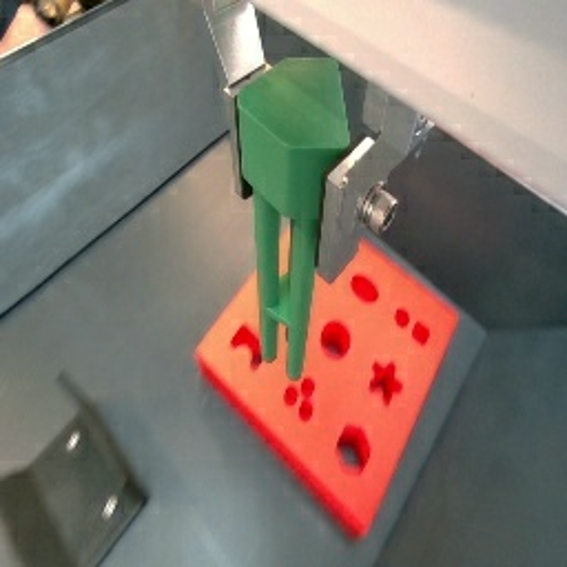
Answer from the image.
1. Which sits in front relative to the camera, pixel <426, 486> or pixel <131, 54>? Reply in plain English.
In the depth comparison of pixel <426, 486> and pixel <131, 54>, the closer one is pixel <426, 486>.
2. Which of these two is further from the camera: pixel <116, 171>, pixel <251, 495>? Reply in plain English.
Of pixel <116, 171> and pixel <251, 495>, the more distant from the viewpoint is pixel <116, 171>.
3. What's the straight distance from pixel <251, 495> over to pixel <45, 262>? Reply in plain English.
Taking depth into account, pixel <251, 495> and pixel <45, 262> are 37.7 cm apart.
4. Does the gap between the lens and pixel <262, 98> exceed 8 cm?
yes
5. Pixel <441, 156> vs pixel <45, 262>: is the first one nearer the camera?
yes
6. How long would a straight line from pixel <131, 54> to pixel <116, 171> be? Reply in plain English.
The distance of pixel <131, 54> from pixel <116, 171> is about 14.4 cm.
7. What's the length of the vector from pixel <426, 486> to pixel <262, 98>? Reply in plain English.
A string stretched from pixel <426, 486> to pixel <262, 98> would measure 37.4 cm.
